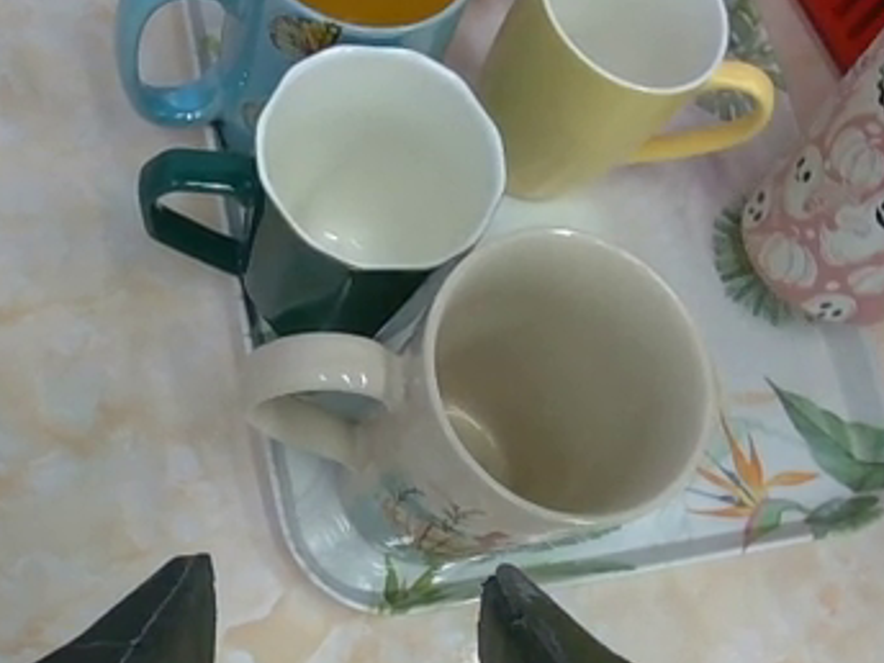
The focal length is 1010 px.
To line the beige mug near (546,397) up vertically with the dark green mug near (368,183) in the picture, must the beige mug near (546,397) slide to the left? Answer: yes
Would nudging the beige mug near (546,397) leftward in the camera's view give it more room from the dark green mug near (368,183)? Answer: no
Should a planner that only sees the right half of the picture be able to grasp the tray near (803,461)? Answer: yes
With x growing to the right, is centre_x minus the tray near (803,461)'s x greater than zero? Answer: no
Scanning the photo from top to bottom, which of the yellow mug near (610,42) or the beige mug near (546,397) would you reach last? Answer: the beige mug
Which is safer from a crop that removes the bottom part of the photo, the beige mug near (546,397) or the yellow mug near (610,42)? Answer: the yellow mug
